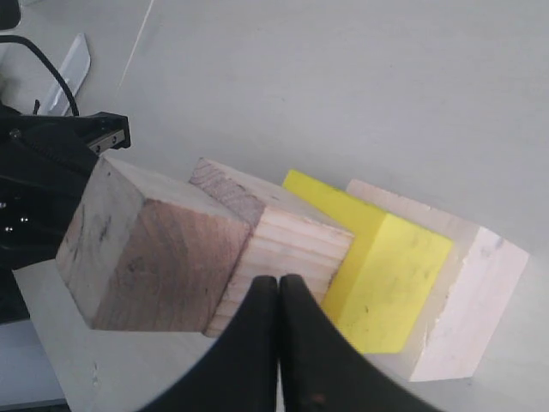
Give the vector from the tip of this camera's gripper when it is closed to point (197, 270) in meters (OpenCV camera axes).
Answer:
(-0.024, -0.009, 0.006)

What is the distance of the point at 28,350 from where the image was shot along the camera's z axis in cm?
117.2

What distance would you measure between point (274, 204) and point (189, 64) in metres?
0.519

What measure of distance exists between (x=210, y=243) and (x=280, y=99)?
341 mm

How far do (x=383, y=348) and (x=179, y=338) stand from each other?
319 mm

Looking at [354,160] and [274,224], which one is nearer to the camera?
[274,224]

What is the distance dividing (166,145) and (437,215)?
1.487 feet

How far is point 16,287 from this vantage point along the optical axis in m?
1.075

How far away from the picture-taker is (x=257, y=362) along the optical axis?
75 millimetres

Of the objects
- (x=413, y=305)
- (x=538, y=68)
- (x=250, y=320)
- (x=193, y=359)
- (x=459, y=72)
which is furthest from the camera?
(x=193, y=359)

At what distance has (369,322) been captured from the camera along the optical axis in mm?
181

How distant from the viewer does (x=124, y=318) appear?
0.379 feet

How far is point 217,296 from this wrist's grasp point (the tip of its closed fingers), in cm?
2.3

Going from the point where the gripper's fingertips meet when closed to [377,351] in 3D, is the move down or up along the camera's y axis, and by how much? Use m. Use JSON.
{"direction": "down", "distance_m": 0.040}

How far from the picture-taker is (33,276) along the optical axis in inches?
32.25

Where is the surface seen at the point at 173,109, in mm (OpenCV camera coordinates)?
(-143, -113, 607)

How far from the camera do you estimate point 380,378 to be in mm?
69

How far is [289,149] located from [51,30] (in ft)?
3.721

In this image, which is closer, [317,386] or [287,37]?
[317,386]

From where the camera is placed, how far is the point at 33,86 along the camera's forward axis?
1200 mm

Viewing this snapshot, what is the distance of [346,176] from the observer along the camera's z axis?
0.360 m

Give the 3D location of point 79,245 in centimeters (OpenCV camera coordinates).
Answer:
(-5.8, 1.7, 12.7)

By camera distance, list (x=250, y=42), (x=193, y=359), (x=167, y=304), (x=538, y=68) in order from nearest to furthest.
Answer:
1. (x=167, y=304)
2. (x=538, y=68)
3. (x=193, y=359)
4. (x=250, y=42)

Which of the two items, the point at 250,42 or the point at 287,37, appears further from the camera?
the point at 250,42

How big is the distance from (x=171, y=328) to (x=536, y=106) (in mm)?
267

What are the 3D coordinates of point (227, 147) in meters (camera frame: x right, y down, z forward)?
(-0.053, -0.048, 0.492)

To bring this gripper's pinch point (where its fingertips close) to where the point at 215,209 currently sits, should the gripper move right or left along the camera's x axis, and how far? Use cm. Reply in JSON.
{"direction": "left", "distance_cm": 1.9}
